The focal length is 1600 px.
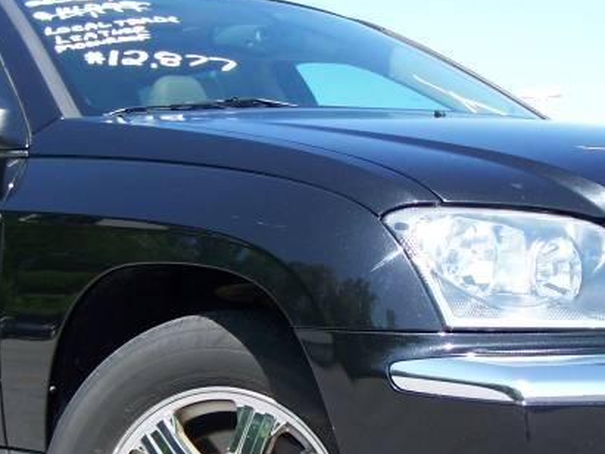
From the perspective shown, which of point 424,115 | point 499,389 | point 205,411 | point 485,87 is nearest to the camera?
point 499,389

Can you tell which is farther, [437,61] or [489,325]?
[437,61]

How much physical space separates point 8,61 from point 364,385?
5.11 feet

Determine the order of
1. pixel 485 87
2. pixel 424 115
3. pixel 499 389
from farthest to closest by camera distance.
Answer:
pixel 485 87 > pixel 424 115 > pixel 499 389

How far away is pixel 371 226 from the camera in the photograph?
302 centimetres

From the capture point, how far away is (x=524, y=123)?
12.8 feet

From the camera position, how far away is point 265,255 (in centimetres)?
315

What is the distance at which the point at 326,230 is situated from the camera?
3.07 m

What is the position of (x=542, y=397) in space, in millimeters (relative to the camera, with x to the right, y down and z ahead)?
(421, 298, 2793)

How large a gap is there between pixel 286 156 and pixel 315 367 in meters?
0.46

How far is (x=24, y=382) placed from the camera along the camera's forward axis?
12.0 ft

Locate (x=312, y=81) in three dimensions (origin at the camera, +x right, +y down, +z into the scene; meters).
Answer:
(0.03, -0.39, 4.38)

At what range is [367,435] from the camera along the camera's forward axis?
9.68 ft

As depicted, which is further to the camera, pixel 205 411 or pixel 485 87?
pixel 485 87

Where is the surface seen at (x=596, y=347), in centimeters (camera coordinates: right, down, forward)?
(54, 22, 290)

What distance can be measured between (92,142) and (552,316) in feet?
4.04

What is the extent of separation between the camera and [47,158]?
12.2 feet

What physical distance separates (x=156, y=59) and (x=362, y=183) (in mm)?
1245

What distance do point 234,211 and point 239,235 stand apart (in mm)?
57

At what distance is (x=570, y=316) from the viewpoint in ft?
9.65

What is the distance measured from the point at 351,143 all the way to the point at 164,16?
4.25 feet

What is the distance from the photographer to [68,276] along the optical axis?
3.56 m

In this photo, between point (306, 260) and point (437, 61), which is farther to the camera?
point (437, 61)
